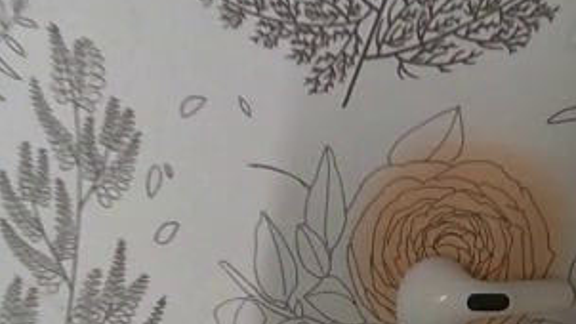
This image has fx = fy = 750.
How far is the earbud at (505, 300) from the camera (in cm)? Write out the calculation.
Actual size ≈ 3.3 cm
Edge pixels: (397, 300), (573, 300)
Size in the image = 573 - 397 = 176 px
Depth = focal length × actual size / size in the image = 750 × 3.3 / 176 = 14.1 cm
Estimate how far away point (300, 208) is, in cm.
14.1
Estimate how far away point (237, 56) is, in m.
0.136
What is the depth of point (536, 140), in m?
0.137
